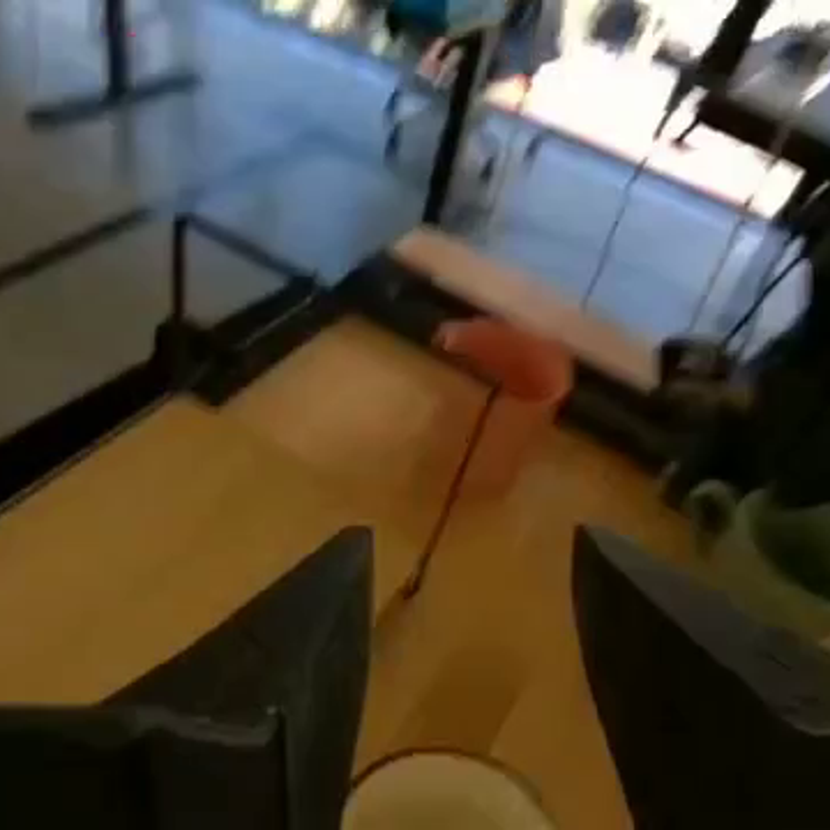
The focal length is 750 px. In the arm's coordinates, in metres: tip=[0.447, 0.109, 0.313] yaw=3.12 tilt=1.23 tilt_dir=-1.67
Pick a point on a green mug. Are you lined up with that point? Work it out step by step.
Green mug: at (826, 549)
Spot straight below the gripper: below the image
Gap right in the image ≈ 0.307 m
Gap up in the image ≈ 0.233 m
Image right, in the arm's axes = (cos(yaw), sin(yaw)) = (cos(3.12), sin(3.12)) = (-1.000, 0.022)
Image up, in the arm's axes = (-sin(yaw), cos(yaw)) = (-0.022, -1.000)
Move = gap right · image right + gap up · image up = 0.307 · (-1.000, 0.022) + 0.233 · (-0.022, -1.000) = (-0.312, -0.226) m
Goal = tip + move = (0.447, 0.109) + (-0.312, -0.226) = (0.135, -0.117) m
Length of the move = √((-0.312)² + (-0.226)²) = 0.385 m
Lined up (within 0.02 m)? 0.385 ≥ 0.02, so no
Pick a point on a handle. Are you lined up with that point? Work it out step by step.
Handle: at (708, 506)
Spot straight below the gripper: below the image
Gap right in the image ≈ 0.256 m
Gap up in the image ≈ 0.282 m
Image right, in the arm's axes = (cos(yaw), sin(yaw)) = (cos(3.12), sin(3.12)) = (-1.000, 0.022)
Image up, in the arm's axes = (-sin(yaw), cos(yaw)) = (-0.022, -1.000)
Move = gap right · image right + gap up · image up = 0.256 · (-1.000, 0.022) + 0.282 · (-0.022, -1.000) = (-0.262, -0.276) m
Goal = tip + move = (0.447, 0.109) + (-0.262, -0.276) = (0.185, -0.167) m
Length of the move = √((-0.262)² + (-0.276)²) = 0.381 m
Lined up (within 0.02 m)? 0.381 ≥ 0.02, so no
